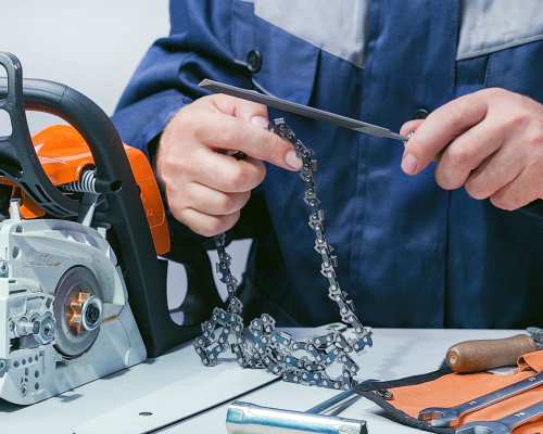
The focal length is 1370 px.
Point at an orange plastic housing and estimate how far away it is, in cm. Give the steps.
Pixel: (78, 158)
Edge pixels: (33, 141), (165, 215)
Apparent size = sqrt((165 - 33)^2 + (215 - 141)^2) = 151 px
Actual size ≈ 12.7 cm
Distance from the camera = focal length * actual size / apparent size = 1370 * 12.7 / 151 = 115.2 cm
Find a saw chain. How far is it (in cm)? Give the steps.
Pixel: (264, 331)
Edge pixels: (283, 120), (286, 379)
Apparent size = sqrt((286 - 283)^2 + (379 - 120)^2) = 259 px
Actual size ≈ 21.2 cm
Distance from the camera = focal length * actual size / apparent size = 1370 * 21.2 / 259 = 112.1 cm
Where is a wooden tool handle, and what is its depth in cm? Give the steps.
Pixel: (488, 353)
Edge pixels: (446, 361), (534, 344)
Apparent size = sqrt((534 - 446)^2 + (361 - 344)^2) = 90 px
Actual size ≈ 7.1 cm
Distance from the camera = focal length * actual size / apparent size = 1370 * 7.1 / 90 = 108.1 cm
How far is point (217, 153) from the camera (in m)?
1.17
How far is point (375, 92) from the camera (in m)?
1.28
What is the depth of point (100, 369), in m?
1.11
